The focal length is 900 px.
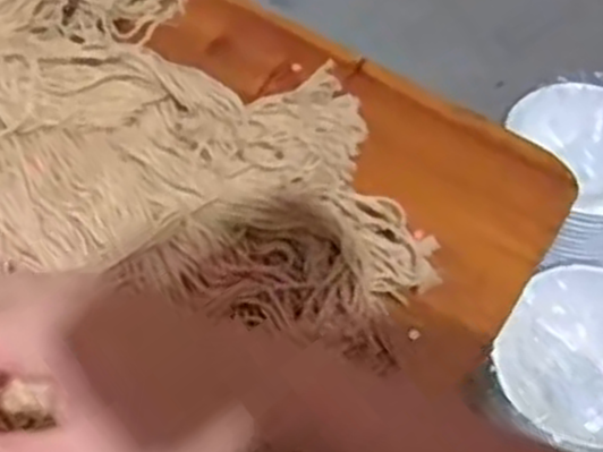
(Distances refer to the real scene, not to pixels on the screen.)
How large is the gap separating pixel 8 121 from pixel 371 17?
1.216 meters

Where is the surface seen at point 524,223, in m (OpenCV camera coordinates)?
(0.116, -0.001, 0.464)

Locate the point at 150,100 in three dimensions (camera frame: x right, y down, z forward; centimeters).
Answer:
(-7.3, -6.2, 44.4)

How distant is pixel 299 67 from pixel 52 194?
169 mm

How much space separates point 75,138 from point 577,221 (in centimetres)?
51.1

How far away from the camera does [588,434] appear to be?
701mm

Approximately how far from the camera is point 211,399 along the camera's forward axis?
0.891 feet

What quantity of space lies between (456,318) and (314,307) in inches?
3.04

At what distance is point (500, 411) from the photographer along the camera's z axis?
2.284 ft

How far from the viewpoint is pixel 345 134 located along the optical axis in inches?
18.88

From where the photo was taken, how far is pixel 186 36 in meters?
0.533

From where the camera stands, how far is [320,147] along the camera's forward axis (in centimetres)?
45.7

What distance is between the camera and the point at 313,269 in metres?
0.421

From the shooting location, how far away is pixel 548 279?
0.745 metres

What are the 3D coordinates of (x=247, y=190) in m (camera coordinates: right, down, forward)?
(-0.024, -0.016, 0.418)

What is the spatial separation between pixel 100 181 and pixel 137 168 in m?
0.018

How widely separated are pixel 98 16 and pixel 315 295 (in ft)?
0.728

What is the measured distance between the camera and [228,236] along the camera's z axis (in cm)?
41.4
